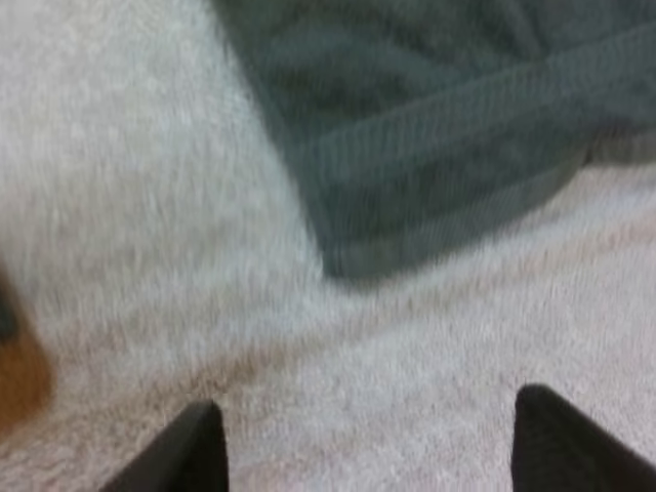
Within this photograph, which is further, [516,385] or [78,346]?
[516,385]

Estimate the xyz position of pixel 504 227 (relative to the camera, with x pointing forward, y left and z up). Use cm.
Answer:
(28.9, -7.6, 1.4)

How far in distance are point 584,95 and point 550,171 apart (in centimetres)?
4.3

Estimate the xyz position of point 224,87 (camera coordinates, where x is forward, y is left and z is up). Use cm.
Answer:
(27.1, 5.0, 7.3)

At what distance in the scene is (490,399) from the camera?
11.04 inches

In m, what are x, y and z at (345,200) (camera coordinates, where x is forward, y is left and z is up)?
(0.275, -0.002, 0.025)

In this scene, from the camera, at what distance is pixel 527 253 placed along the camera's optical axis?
11.43 inches

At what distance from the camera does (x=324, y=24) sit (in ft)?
0.93

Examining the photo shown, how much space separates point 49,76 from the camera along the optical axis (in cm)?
25.7

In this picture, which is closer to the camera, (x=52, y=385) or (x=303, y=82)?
(x=52, y=385)

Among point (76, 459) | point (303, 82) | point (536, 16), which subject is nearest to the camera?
point (76, 459)

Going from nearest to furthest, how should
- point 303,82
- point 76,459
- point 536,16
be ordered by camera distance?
point 76,459 < point 303,82 < point 536,16

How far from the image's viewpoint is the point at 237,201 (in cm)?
26.6

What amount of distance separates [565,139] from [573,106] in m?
0.02

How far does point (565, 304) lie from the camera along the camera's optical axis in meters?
0.29

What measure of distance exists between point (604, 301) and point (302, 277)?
144 millimetres

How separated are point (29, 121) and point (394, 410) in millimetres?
192

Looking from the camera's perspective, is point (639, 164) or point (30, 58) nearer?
point (30, 58)

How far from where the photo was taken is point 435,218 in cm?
28.2

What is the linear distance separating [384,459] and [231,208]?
0.412 ft

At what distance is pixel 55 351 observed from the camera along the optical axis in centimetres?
24.5

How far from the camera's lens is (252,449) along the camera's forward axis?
0.843ft

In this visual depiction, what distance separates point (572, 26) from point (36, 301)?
10.76 inches
